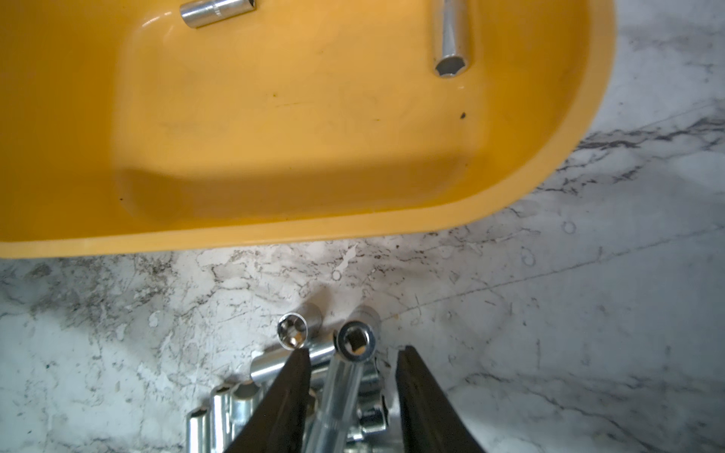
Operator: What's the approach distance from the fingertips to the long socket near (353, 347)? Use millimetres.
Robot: 11
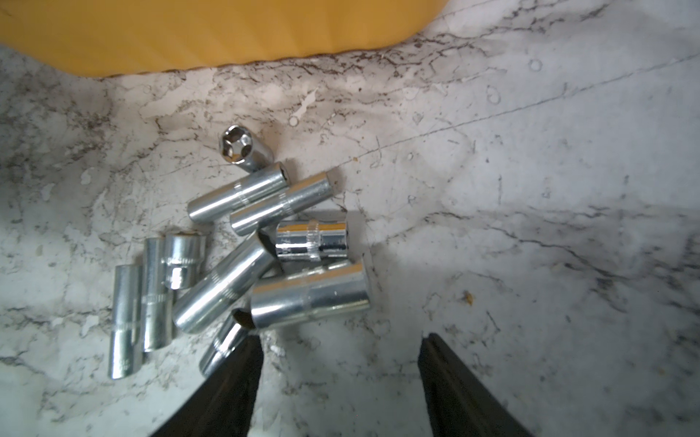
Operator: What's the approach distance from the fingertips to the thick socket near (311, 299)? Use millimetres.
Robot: 9
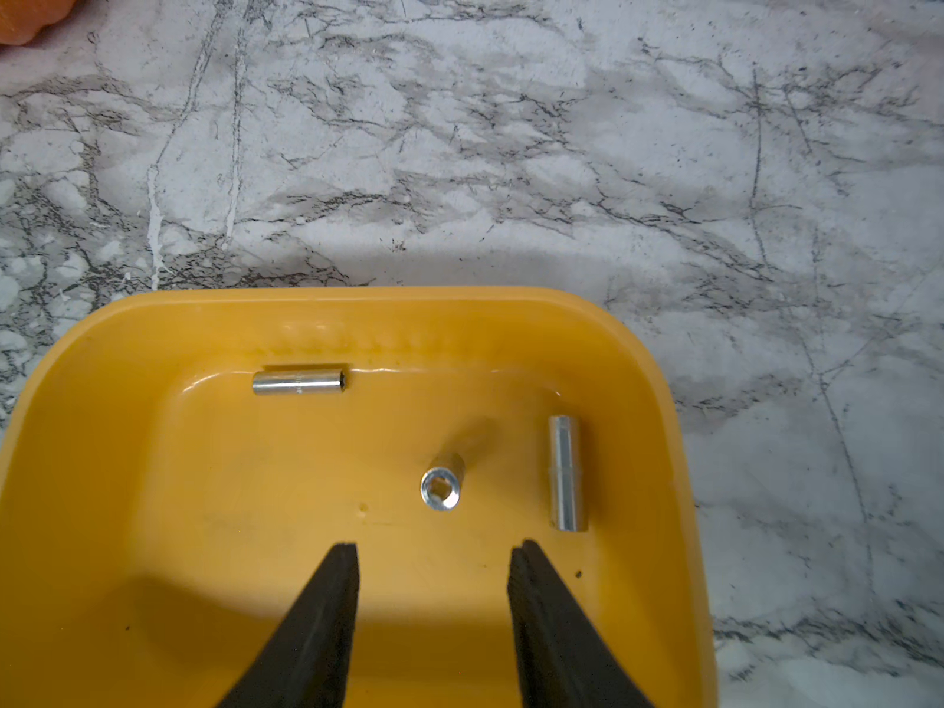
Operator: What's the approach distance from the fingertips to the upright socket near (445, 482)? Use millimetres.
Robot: 77
